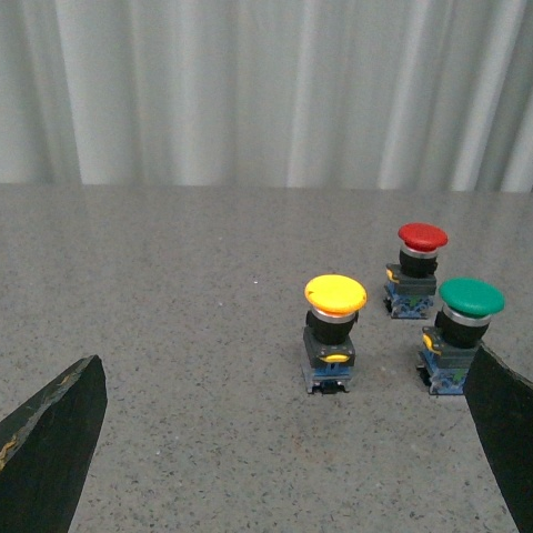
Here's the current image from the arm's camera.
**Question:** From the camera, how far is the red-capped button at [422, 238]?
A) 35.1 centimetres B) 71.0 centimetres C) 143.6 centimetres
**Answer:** A)

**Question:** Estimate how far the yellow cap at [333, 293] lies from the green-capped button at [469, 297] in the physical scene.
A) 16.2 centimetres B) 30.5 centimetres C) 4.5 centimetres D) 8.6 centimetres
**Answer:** D)

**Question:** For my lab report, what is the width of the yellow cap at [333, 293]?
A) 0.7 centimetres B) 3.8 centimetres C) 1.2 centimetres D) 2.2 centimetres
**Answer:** B)

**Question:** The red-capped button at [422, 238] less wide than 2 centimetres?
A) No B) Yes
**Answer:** A)

